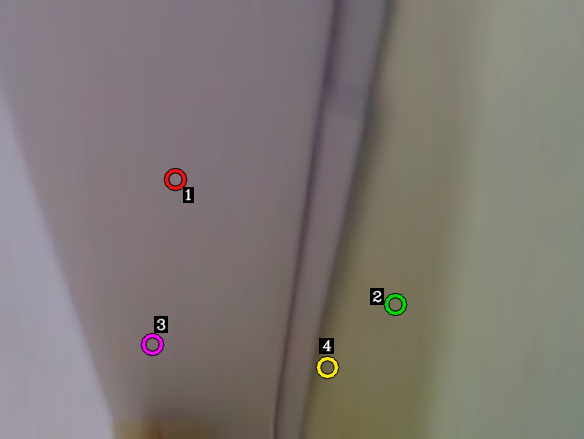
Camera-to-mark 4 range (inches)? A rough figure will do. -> 3
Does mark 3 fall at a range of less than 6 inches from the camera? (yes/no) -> Yes
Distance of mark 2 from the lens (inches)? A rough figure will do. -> 3
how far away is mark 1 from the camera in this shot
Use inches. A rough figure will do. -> 3
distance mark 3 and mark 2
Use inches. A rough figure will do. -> 1
